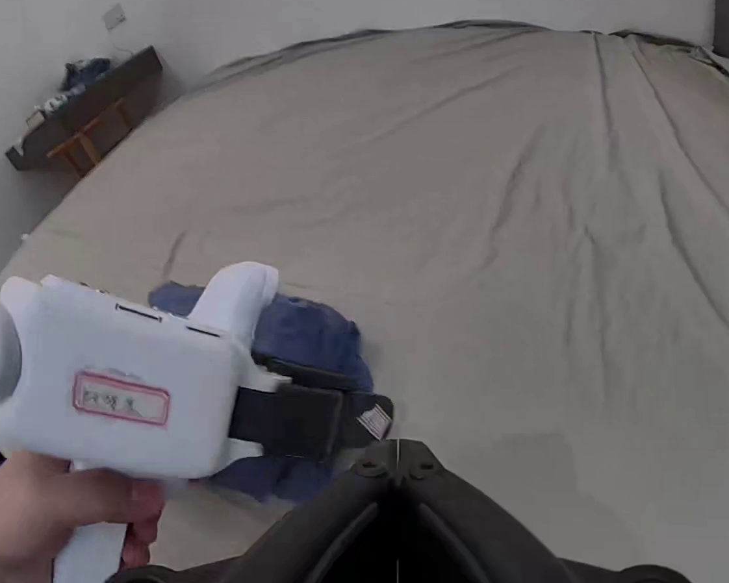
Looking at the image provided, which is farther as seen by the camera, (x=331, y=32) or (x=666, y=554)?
(x=331, y=32)

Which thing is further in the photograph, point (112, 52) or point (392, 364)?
point (112, 52)

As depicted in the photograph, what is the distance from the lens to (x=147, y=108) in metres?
1.583

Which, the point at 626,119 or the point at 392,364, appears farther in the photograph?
the point at 626,119

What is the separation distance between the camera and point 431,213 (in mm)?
407

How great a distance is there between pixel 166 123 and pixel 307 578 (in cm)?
130.0

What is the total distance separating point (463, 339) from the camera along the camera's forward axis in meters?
0.299

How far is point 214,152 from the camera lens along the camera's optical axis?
69.5cm

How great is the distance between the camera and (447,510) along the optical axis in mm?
70

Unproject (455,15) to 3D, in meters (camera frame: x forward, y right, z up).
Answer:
(0.986, 0.282, 0.924)

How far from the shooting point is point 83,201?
0.821 m

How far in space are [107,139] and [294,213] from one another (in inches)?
59.73

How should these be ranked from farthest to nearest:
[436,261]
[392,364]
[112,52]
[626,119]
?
[112,52]
[626,119]
[436,261]
[392,364]

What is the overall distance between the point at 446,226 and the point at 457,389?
0.188 meters

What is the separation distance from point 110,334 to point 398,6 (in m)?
1.353

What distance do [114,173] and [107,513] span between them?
1052 millimetres

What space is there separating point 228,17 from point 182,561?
66.49 inches

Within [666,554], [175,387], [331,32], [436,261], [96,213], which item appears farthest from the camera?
[331,32]

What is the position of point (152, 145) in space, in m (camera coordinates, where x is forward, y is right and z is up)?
(0.900, -0.613, 0.412)

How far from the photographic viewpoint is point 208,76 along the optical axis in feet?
4.294

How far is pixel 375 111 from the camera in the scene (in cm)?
62.2

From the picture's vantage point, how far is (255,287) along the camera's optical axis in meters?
0.178

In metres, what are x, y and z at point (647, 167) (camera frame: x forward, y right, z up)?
(0.376, 0.372, 0.167)
